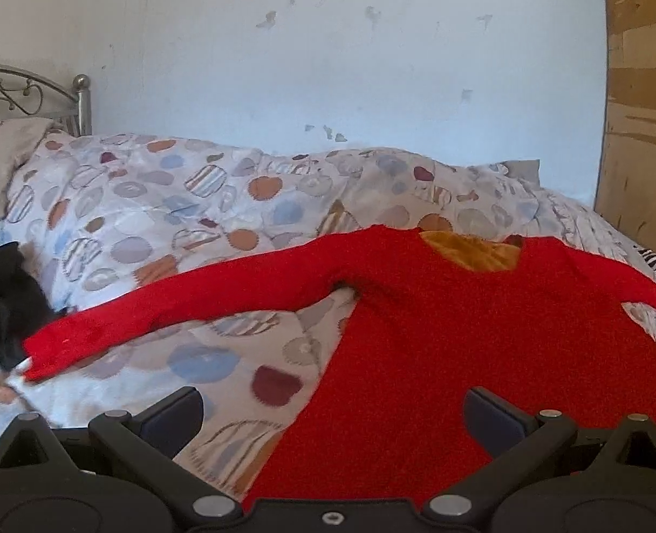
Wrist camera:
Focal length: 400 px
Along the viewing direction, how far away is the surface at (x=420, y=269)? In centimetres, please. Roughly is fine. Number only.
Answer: 48
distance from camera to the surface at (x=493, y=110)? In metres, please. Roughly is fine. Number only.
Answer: 1.38
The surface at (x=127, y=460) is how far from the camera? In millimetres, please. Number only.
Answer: 69
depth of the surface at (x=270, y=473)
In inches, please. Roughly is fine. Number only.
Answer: 9
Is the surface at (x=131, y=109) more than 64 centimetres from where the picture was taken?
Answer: yes
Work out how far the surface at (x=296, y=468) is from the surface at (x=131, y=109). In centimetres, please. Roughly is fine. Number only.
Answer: 182
